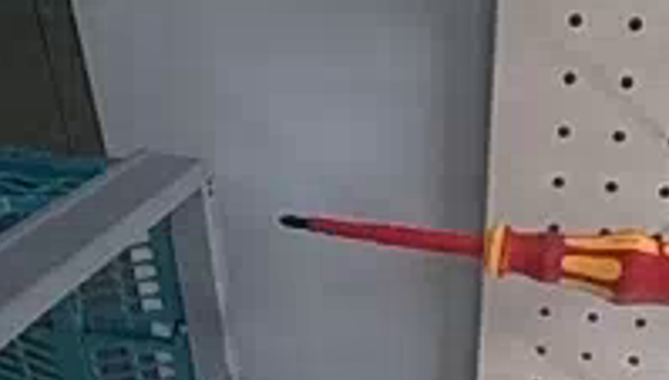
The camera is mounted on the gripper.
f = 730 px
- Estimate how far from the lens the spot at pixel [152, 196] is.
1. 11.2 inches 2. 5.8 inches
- 1.
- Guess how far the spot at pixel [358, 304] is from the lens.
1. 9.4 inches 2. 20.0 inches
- 2.
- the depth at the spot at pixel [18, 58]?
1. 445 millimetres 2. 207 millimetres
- 1.
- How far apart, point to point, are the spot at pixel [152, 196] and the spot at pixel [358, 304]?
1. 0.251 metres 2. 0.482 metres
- 1.
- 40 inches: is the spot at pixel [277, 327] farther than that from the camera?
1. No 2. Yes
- 1.
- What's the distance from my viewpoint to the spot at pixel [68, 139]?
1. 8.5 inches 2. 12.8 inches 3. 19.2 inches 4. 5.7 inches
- 3.
